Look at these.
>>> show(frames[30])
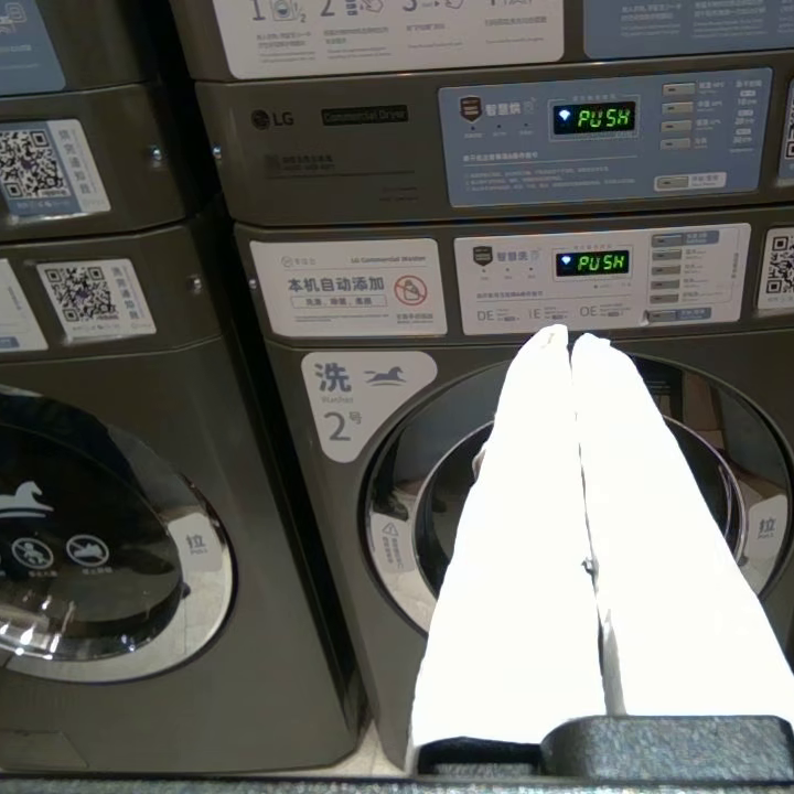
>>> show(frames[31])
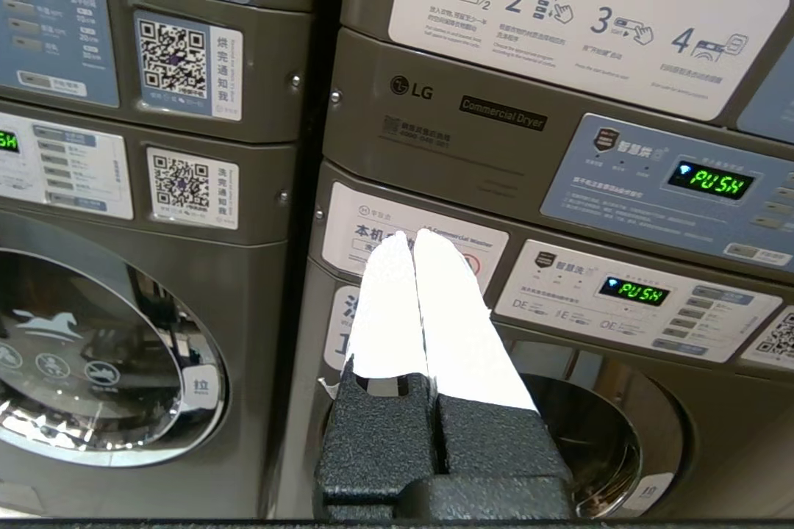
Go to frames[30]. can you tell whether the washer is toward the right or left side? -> Left.
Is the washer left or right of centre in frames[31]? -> Left.
